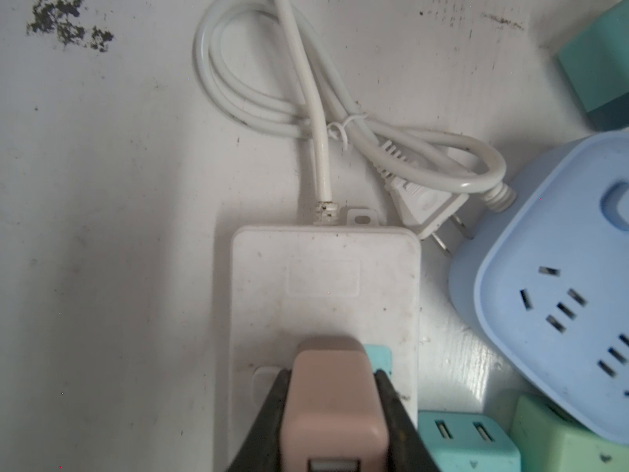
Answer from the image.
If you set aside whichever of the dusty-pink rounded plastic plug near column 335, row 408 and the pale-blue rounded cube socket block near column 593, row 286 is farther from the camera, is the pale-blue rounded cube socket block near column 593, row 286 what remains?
no
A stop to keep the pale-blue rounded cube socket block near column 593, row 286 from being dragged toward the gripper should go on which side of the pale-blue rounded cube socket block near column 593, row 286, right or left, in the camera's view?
left
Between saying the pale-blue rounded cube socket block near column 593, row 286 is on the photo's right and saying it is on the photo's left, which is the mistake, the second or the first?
the second
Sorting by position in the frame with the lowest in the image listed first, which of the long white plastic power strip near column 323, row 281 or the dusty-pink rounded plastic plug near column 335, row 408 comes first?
the dusty-pink rounded plastic plug
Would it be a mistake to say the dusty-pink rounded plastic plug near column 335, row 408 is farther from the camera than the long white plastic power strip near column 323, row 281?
yes
